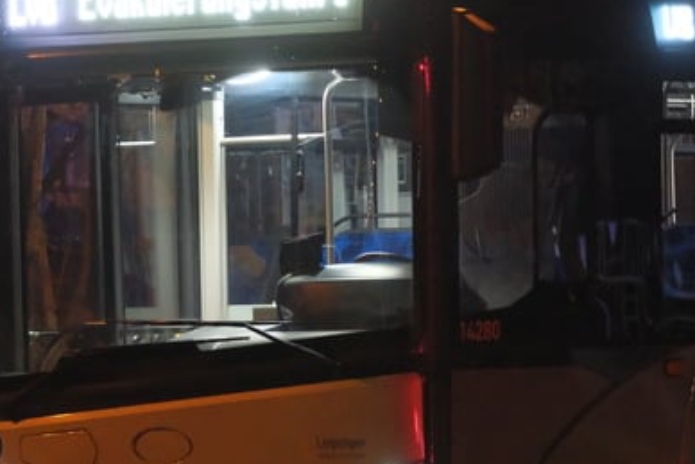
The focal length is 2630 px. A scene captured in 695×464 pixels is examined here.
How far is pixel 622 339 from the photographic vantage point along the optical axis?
12.4m

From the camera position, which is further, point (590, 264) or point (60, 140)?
point (60, 140)

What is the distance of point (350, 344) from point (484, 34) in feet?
5.03

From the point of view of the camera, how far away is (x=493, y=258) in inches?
467

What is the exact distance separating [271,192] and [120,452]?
4.54 feet

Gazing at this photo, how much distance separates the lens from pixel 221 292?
1214cm

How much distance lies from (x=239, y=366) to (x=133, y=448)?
0.65 metres

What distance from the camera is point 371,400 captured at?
38.0 ft

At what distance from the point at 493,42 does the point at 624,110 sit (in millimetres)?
1530

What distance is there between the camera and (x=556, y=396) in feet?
39.8

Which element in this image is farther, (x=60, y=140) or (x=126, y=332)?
(x=60, y=140)

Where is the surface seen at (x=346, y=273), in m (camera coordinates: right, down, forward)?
(0.00, 0.19, 11.86)

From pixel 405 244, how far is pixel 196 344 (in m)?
1.10

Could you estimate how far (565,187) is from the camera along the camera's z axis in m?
12.2

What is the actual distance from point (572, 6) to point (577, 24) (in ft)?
0.29

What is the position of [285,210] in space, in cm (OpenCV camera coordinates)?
(-28, -10, 1213)

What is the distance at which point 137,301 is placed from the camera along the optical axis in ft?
40.3

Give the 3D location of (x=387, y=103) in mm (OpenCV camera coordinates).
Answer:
(179, -572, 11669)

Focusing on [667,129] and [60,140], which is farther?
[60,140]

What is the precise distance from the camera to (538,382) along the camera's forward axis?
1205 centimetres

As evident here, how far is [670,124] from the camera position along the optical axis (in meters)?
12.7
